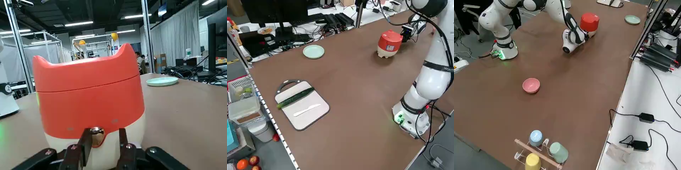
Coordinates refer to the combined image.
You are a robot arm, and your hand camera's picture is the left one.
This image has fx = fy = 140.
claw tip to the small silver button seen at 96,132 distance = 0.018 metres
